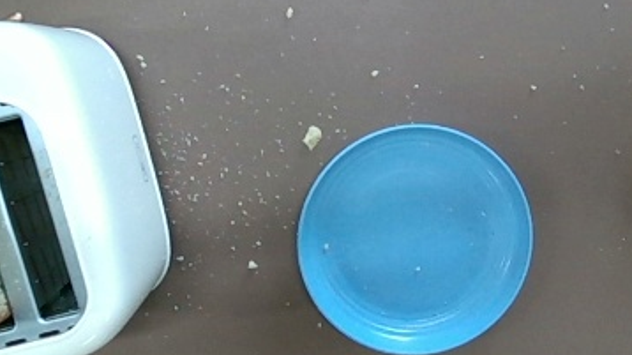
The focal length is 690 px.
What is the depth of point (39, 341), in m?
0.427
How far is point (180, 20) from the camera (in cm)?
56.6
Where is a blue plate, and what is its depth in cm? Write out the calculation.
Pixel: (415, 237)
Opposite edges: (297, 240), (534, 240)
Size in pixels = 534 - 297 = 237 px
True size ≈ 20.0 cm
Distance from the camera = focal length · true size / size in pixels = 690 · 20.0 / 237 = 58.2 cm
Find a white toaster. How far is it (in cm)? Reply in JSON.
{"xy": [89, 131], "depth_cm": 42.9}
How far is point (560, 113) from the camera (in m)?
0.588
